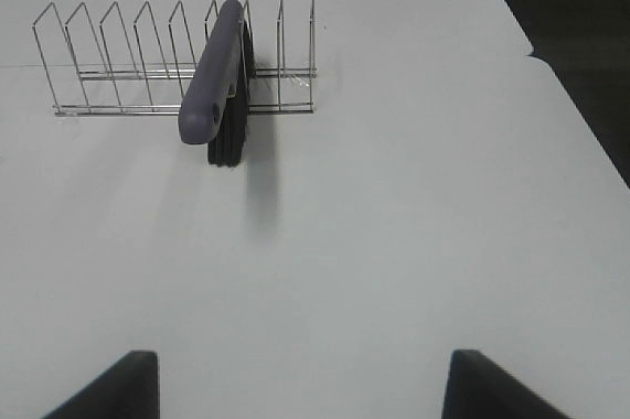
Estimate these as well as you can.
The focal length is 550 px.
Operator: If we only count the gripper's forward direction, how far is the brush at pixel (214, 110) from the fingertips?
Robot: about 32 centimetres
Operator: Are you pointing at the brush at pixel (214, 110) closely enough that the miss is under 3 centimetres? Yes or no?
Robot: no
